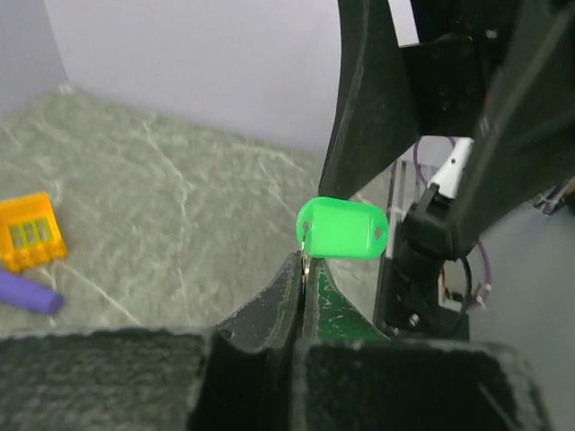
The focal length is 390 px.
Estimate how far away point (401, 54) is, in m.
0.191
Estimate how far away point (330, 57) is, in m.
0.671
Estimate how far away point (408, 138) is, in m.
0.206
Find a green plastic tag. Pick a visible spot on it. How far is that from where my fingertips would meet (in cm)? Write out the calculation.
Where the fingertips would meet: at (309, 263), depth ≈ 14.9 cm
Green plastic tag: at (346, 224), depth ≈ 14.5 cm
Ahead = object depth − fingertip depth = 14.5 − 14.9 = -0.4 cm
Right of the fingertips ≈ 1.4 cm
Down from the fingertips ≈ -1.5 cm
Total distance = √(ahead² + right² + down²) = √((-0.4)² + 1.4² + (-1.5)²) = 2.1 cm
